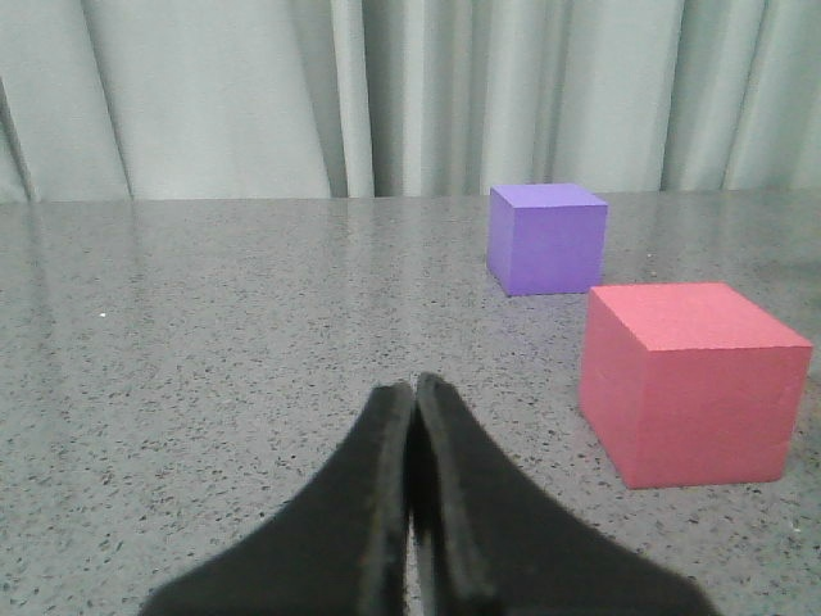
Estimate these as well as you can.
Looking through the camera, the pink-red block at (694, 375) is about two hundred twenty-two millimetres away.
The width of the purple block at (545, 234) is seventy-eight millimetres.
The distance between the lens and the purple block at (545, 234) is three hundred ninety-six millimetres.
